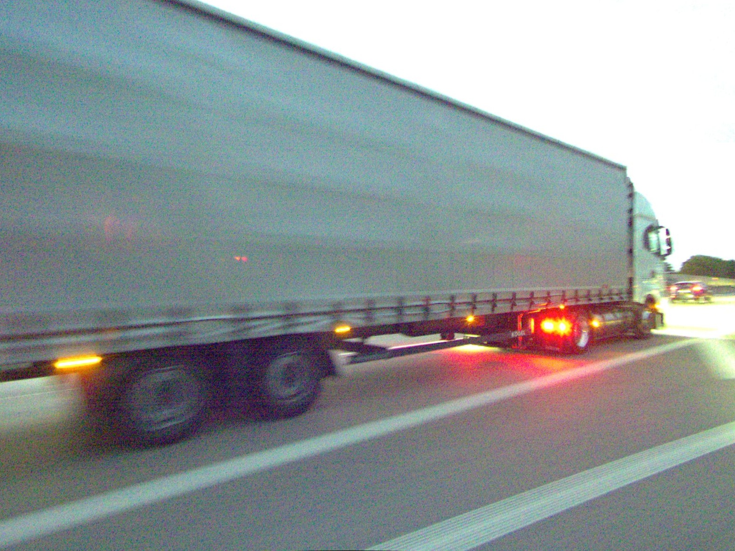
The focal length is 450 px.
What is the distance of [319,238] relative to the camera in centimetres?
499

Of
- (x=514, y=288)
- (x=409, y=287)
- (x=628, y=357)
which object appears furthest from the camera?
(x=628, y=357)

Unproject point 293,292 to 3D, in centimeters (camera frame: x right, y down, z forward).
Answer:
(-79, 17, 478)

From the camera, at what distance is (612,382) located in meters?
6.56

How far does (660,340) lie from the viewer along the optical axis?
11094mm

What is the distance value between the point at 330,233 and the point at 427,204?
1746 mm

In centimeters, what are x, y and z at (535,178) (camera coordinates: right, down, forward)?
(295, -164, 807)

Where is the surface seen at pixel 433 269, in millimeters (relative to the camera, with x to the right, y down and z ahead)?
(882, -71, 6078)

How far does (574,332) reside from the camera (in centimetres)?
938

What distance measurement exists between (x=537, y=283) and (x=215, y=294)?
5809 millimetres

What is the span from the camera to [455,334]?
754cm

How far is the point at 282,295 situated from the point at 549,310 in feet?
21.1

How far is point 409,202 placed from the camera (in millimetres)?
5989

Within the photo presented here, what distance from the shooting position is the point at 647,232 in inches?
443

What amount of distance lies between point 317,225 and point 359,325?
49.3 inches

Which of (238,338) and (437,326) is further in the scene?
(437,326)

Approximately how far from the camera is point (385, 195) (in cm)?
565

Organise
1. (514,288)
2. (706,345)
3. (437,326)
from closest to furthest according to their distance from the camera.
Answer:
1. (437,326)
2. (514,288)
3. (706,345)

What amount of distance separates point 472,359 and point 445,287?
239 cm

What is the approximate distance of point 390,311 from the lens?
5.54 meters

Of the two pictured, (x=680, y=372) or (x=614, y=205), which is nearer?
(x=680, y=372)

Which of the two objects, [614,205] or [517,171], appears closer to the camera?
[517,171]

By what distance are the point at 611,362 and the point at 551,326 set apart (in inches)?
44.6
